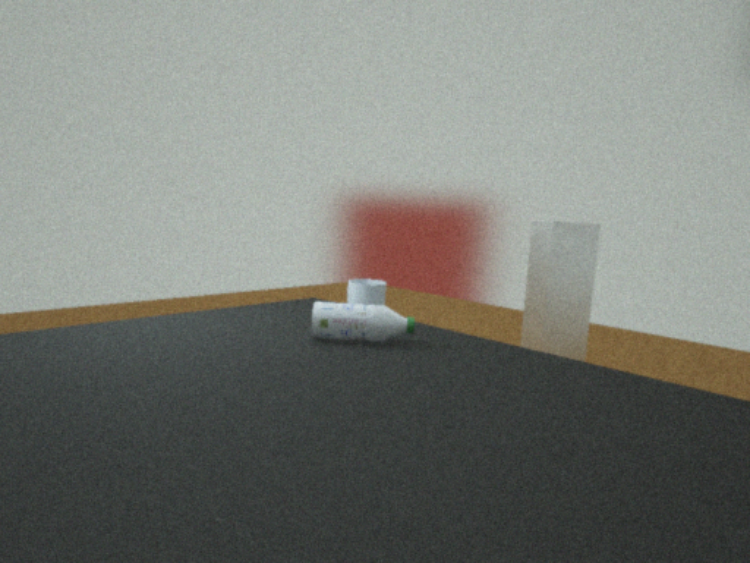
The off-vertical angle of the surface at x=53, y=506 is 90°.
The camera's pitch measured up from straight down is 82°.
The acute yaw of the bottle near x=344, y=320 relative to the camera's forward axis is 88°.
